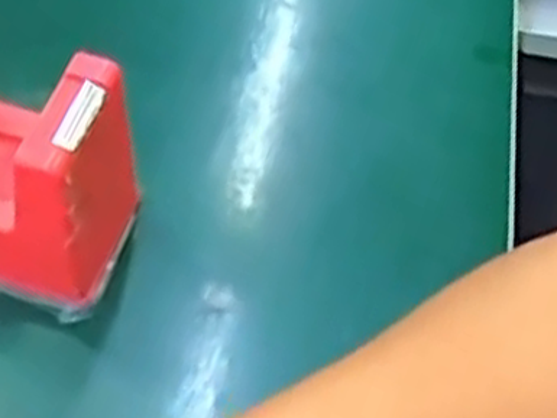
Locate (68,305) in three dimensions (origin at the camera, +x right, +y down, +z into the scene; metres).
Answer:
(-0.072, 0.033, 0.382)

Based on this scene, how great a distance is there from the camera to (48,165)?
329mm

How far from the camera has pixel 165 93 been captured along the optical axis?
853 millimetres

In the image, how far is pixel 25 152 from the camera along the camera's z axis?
332 millimetres

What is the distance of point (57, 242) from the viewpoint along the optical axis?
0.355 meters

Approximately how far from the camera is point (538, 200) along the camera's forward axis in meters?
0.696

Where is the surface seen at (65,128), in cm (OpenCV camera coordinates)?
(-6.4, -2.5, 33.2)

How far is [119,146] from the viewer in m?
0.366

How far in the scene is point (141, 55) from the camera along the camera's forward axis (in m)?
0.841

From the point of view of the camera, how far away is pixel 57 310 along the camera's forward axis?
1.259 feet

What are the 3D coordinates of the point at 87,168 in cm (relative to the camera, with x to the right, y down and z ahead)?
(-5.9, -1.3, 34.2)

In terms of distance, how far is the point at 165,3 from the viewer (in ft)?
2.596
